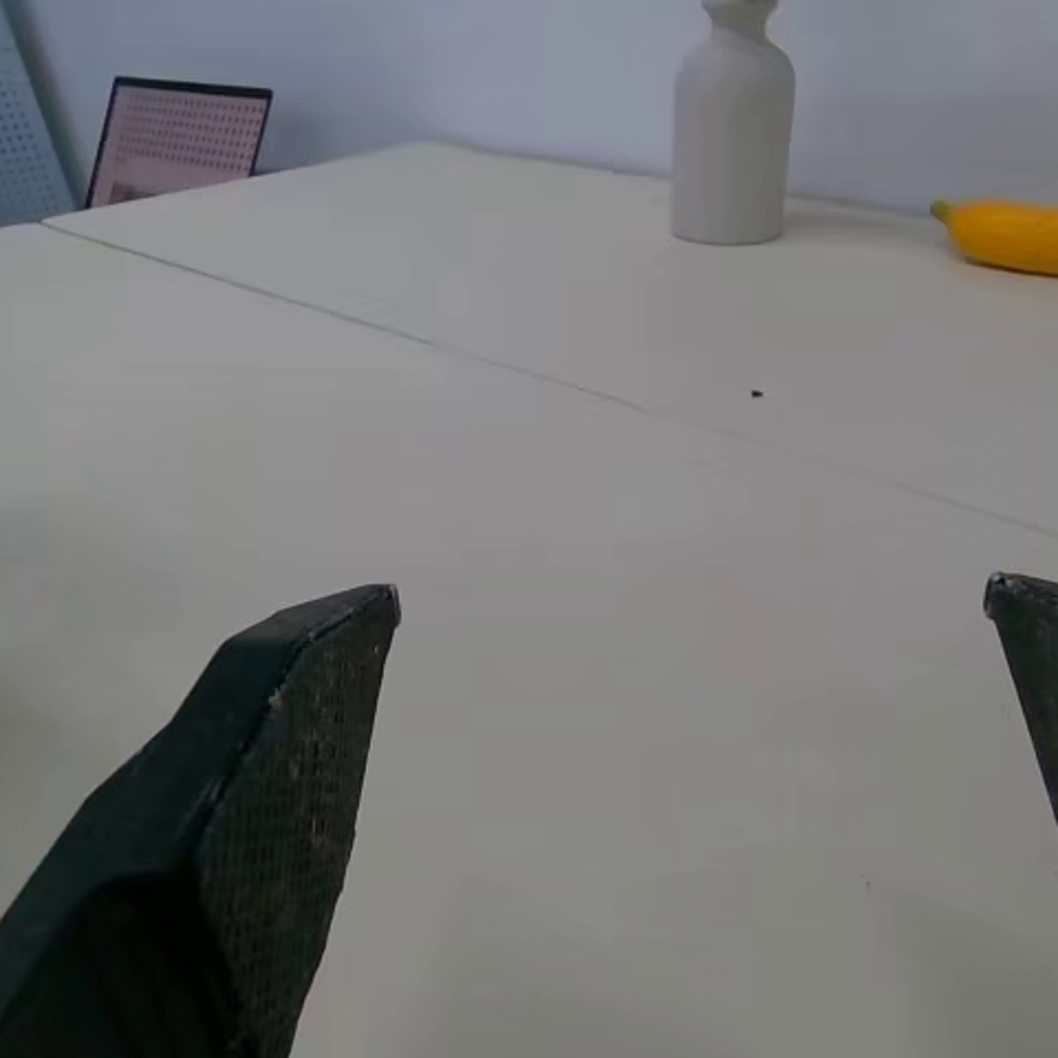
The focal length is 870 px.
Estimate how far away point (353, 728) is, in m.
0.09
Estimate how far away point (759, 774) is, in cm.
18.9
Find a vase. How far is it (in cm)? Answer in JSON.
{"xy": [737, 124], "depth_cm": 55.4}
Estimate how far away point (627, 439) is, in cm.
34.7
